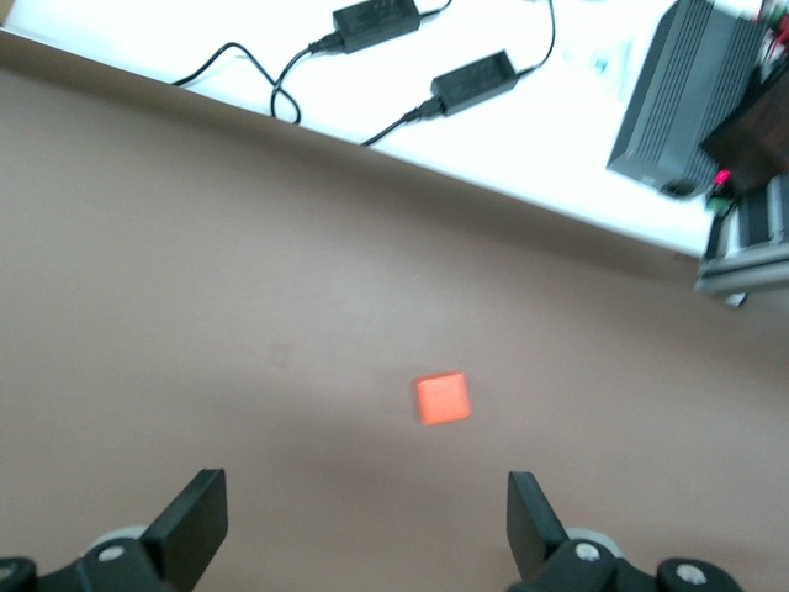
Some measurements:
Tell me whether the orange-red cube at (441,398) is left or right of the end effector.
right
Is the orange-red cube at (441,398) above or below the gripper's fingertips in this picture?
above
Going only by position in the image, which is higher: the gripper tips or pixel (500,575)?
the gripper tips
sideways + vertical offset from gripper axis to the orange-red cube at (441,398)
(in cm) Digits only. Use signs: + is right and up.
[5.9, -8.1]
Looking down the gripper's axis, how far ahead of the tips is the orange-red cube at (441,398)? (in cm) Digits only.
37.1
